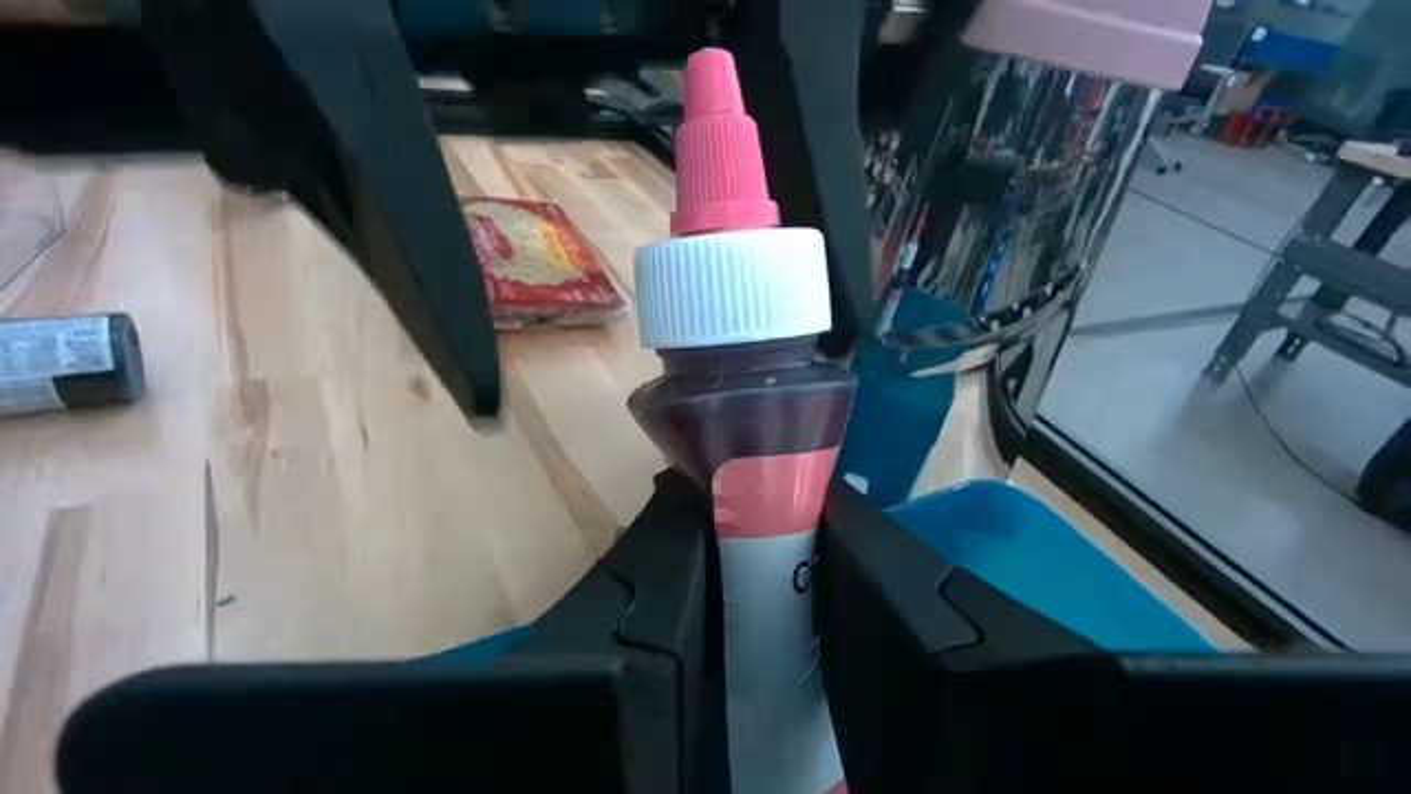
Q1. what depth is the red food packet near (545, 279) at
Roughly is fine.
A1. 40 cm

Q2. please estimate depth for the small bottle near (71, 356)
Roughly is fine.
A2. 26 cm

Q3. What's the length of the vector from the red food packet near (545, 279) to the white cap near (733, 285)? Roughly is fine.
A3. 33 cm

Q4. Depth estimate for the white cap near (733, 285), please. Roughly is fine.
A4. 9 cm

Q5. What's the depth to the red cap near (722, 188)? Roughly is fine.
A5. 9 cm

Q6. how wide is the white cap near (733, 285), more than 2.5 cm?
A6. Nope

